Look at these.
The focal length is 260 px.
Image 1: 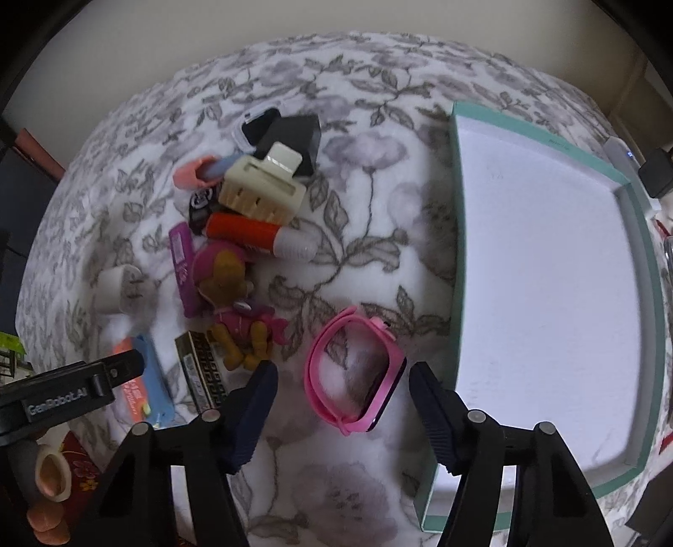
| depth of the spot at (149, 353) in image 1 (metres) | 0.149 |
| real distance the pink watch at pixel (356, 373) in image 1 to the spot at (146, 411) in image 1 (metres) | 0.148 |
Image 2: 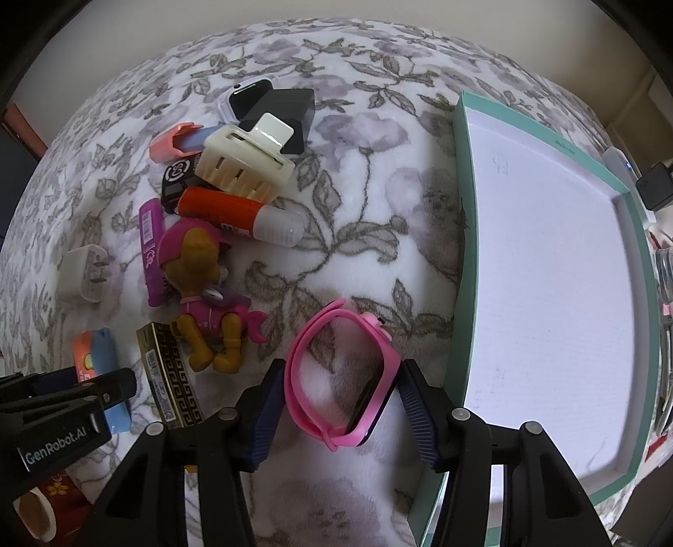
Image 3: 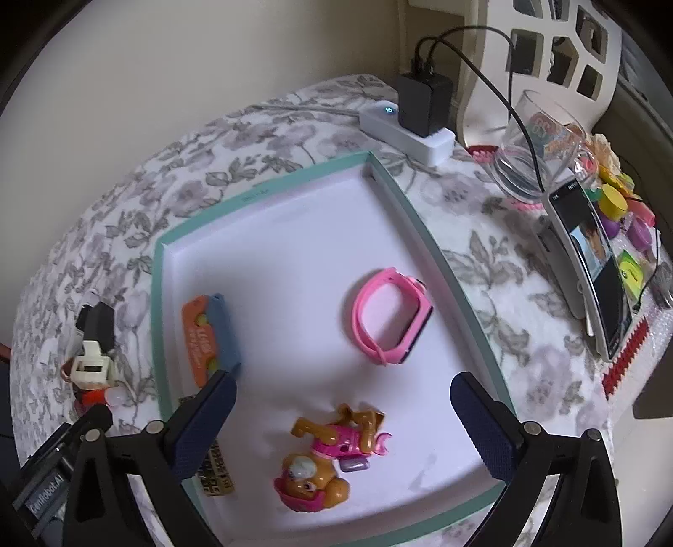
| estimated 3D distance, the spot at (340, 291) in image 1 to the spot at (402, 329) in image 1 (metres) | 0.043 |
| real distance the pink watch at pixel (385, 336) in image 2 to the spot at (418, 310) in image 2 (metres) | 0.027 |
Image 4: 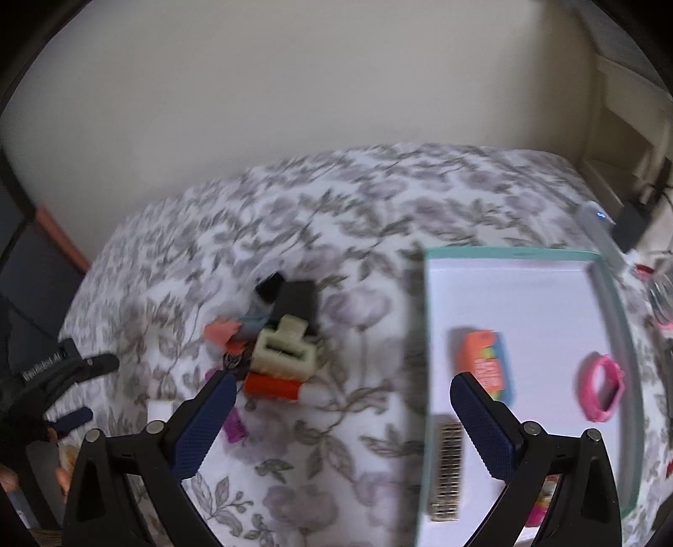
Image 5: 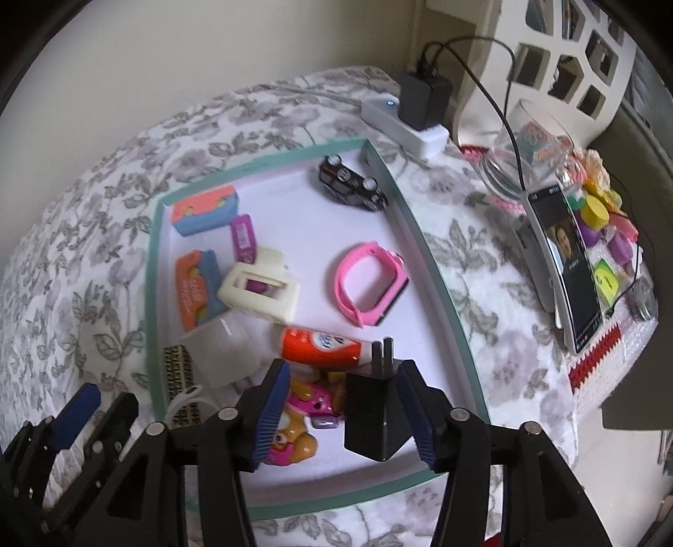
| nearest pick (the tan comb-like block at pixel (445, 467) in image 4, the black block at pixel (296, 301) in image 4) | tan comb-like block |
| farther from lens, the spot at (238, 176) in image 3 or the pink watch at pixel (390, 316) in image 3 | spot at (238, 176) in image 3 |
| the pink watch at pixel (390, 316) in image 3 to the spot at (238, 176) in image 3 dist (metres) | 0.239 |
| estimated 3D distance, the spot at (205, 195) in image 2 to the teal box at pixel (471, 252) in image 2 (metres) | 0.139 |
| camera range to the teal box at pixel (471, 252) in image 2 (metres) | 0.109 |
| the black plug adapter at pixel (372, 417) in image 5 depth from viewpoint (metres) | 0.119 |
